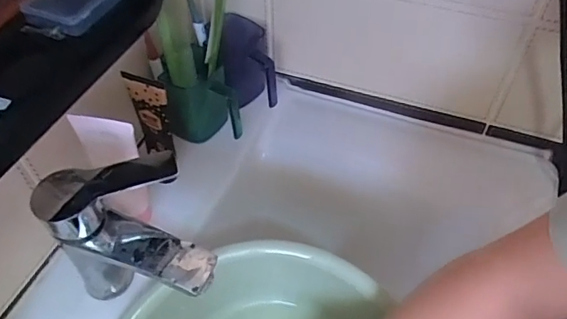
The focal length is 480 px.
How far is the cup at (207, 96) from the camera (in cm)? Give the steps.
Edges: (191, 45), (210, 138)
Actual size ≈ 11.6 cm
Size in the image = √((210 − 191)² + (138 − 45)²) = 95 px
Distance = focal length × actual size / size in the image = 480 × 11.6 / 95 = 58.6 cm
